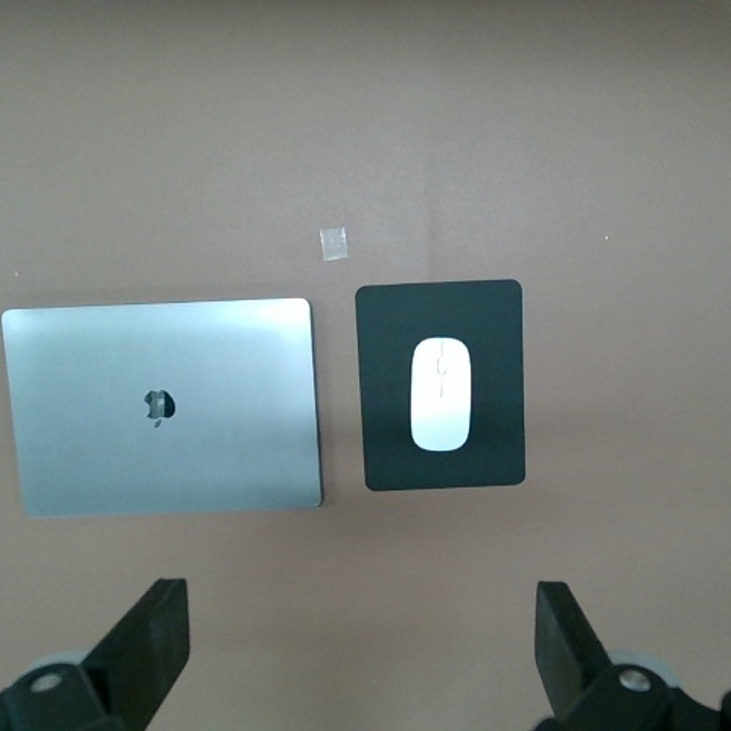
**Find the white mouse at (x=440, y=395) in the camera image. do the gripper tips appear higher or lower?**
lower

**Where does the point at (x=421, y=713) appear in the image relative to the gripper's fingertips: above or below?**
below

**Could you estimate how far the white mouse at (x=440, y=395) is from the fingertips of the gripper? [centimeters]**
43.1

